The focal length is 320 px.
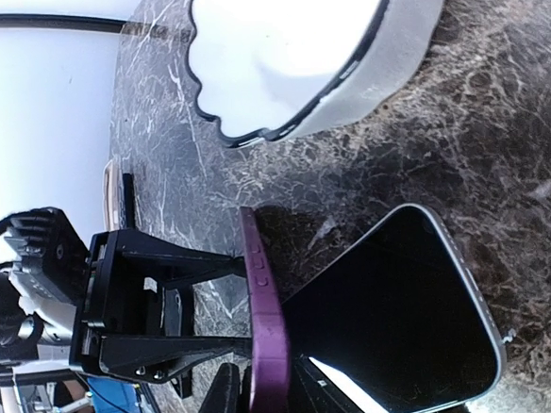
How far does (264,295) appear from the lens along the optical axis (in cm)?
8.6

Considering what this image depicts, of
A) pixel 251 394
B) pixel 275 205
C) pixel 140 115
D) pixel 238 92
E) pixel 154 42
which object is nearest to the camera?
pixel 251 394

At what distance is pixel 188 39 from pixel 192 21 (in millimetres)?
137

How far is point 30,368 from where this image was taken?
28.05 inches

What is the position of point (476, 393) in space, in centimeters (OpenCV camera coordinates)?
(6.3, 5.7, 7.5)

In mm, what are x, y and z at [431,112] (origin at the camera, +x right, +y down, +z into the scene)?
(55, -33, 102)

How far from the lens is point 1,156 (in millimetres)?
584

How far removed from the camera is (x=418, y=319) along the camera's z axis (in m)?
0.097

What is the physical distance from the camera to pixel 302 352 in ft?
0.470

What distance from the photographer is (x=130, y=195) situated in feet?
1.562

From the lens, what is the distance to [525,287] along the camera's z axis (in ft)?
0.251

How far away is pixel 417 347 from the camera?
95 mm

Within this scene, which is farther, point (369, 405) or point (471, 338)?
point (369, 405)

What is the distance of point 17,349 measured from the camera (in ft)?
0.636

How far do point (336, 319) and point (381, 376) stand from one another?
31mm

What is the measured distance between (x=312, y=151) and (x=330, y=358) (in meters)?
0.095

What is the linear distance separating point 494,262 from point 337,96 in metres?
0.071

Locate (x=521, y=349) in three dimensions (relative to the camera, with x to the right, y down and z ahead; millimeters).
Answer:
(79, 44, 75)

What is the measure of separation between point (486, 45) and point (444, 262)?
0.237ft

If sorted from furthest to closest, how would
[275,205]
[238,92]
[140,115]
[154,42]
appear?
[140,115] > [154,42] > [275,205] > [238,92]

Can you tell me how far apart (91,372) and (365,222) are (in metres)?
0.175

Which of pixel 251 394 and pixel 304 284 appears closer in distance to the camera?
pixel 251 394
